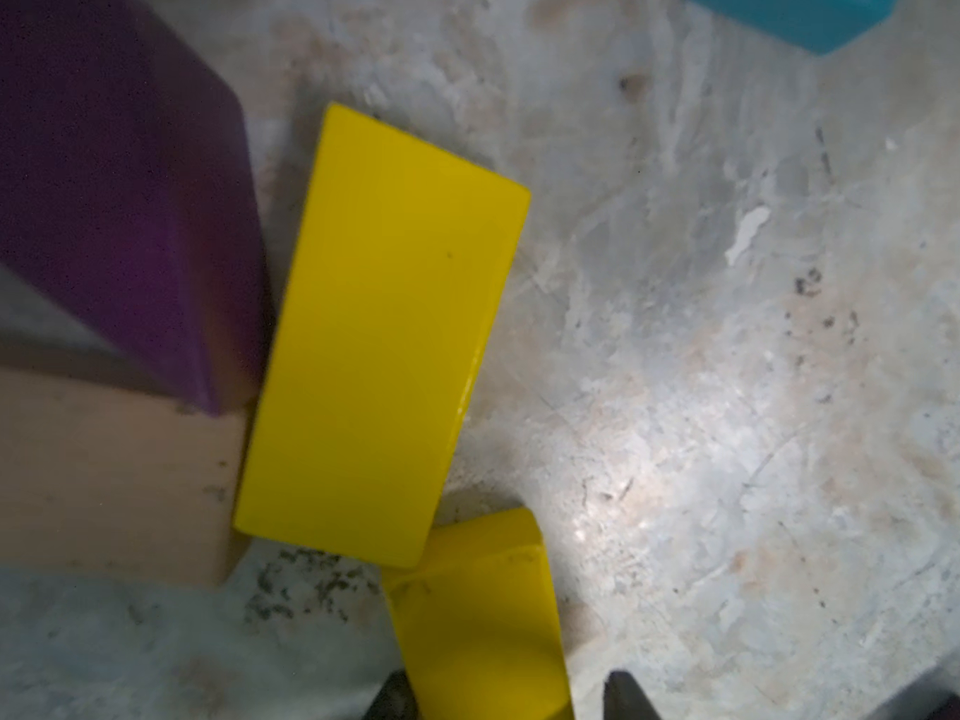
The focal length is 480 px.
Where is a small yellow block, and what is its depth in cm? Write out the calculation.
Location: (411, 224)
Endpoints: (281, 316), (479, 363)
Apparent size = √((479 − 281)² + (363 − 316)²) = 204 px
Actual size ≈ 2.9 cm
Depth = focal length × actual size / apparent size = 480 × 2.9 / 204 = 6.8 cm
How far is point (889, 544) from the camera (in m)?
0.116
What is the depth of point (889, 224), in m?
0.096
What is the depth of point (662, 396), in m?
0.097
